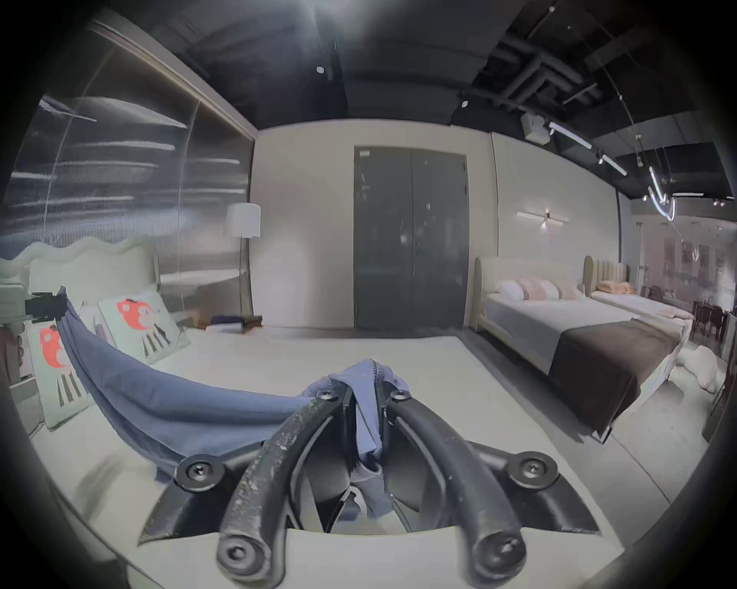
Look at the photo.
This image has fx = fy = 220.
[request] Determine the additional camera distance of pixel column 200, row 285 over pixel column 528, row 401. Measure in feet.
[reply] 1.8 feet
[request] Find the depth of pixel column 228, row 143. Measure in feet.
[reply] 5.8 feet
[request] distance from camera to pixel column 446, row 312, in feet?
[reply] 8.8 feet
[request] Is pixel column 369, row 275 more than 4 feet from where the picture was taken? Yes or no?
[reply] yes
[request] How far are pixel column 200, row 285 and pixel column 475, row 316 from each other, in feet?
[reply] 10.1 feet
